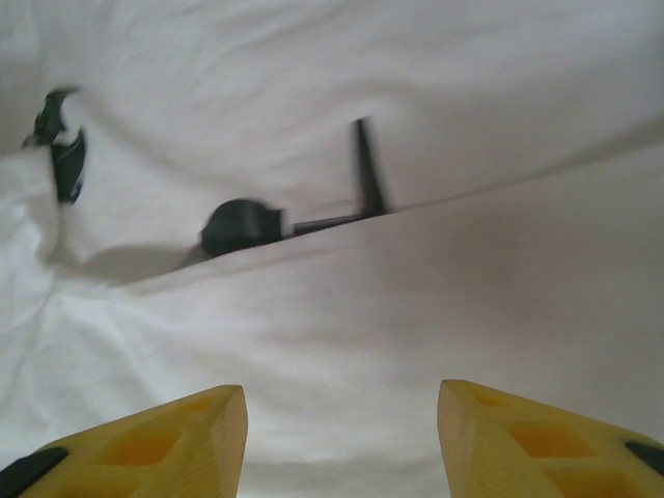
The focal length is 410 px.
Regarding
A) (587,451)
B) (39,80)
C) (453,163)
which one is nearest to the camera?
(587,451)

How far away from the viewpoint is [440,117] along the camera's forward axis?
0.492 feet

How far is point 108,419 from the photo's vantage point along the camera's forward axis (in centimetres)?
21.5

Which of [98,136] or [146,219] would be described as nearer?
[146,219]

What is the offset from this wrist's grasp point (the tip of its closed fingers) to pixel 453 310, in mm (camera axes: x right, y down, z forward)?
(40, -15, 48)

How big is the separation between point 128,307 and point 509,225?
0.623ft

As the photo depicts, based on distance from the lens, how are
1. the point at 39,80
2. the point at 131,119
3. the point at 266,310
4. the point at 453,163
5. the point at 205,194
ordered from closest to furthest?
the point at 453,163 < the point at 266,310 < the point at 205,194 < the point at 131,119 < the point at 39,80

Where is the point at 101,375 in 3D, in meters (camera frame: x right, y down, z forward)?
(-0.126, 0.066, 0.222)

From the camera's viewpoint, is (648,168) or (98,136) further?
(98,136)

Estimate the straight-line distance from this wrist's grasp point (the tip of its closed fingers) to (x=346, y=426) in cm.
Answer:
6.9

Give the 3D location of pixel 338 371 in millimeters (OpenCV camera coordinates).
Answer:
(3, 46, 159)

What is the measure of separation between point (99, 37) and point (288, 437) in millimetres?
260

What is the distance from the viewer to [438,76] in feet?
0.499

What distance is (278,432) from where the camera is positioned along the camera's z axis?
0.168 metres

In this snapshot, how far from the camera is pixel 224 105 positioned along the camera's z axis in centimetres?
19.9

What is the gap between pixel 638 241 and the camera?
0.393 ft

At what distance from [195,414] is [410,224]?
10.2 cm

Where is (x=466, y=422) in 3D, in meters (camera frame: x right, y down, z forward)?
(0.024, 0.031, 0.074)

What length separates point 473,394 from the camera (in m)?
0.081

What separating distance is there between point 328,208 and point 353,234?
0.65 inches

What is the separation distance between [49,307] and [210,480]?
0.236 meters

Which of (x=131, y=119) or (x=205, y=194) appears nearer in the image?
(x=205, y=194)

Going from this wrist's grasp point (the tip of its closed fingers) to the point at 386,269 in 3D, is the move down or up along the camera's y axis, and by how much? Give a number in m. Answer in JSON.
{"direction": "up", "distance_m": 0.028}

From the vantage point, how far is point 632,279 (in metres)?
0.119

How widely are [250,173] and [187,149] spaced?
45mm

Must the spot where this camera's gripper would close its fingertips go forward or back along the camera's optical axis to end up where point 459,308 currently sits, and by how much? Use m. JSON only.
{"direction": "forward", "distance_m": 0.048}

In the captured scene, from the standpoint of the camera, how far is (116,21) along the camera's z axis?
0.246 meters
